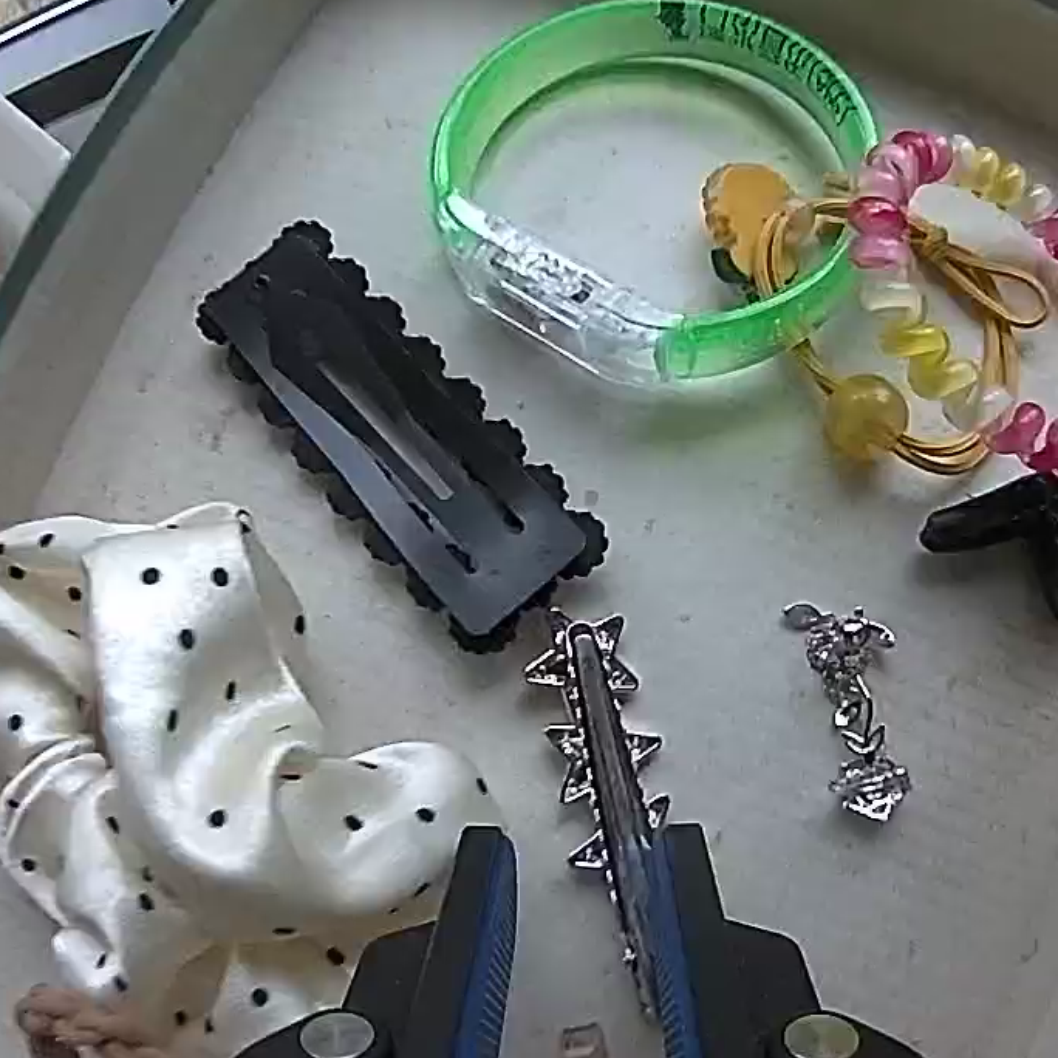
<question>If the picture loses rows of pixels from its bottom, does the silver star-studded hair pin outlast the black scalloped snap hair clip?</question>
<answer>No</answer>
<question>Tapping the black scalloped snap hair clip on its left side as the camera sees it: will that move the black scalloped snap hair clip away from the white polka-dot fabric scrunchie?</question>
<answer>Yes</answer>
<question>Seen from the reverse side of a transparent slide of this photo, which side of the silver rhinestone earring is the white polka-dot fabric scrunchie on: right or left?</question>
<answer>Right</answer>
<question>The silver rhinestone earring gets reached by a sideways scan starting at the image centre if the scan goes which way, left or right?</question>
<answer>Right</answer>
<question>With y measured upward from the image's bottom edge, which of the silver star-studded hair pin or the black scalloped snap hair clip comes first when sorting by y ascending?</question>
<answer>The silver star-studded hair pin</answer>
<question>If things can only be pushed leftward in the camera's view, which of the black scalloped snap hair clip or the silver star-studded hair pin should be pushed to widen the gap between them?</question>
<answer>The black scalloped snap hair clip</answer>
